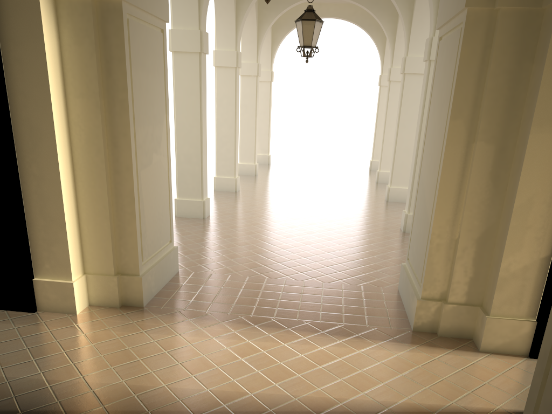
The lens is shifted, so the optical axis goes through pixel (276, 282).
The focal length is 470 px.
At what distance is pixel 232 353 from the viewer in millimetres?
5199

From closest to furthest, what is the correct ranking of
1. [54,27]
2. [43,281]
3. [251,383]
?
[251,383]
[54,27]
[43,281]

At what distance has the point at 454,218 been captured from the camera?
5.44m

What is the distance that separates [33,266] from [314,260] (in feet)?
14.9

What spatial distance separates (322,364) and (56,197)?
3620 millimetres

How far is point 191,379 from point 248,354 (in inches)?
29.7

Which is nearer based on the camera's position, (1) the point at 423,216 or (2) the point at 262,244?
(1) the point at 423,216

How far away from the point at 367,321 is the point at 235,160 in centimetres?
969

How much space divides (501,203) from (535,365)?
6.02 ft

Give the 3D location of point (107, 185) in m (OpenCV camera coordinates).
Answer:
(-2.04, -1.18, 5.71)

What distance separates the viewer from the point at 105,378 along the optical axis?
4639 millimetres

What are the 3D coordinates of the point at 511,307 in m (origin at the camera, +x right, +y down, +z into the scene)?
(2.65, 0.28, 5.31)

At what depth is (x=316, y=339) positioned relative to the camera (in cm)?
561

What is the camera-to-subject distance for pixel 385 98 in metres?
20.4

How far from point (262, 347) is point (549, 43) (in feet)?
13.6

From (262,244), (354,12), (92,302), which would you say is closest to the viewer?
(92,302)

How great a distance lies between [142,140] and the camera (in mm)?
5918

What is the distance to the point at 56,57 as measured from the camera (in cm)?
517

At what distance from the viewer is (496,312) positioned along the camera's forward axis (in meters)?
5.36

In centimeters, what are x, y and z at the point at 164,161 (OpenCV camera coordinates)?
(-160, -172, 673)

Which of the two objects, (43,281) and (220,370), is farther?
(43,281)

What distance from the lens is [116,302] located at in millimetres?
6198

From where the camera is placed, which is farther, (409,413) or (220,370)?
(220,370)
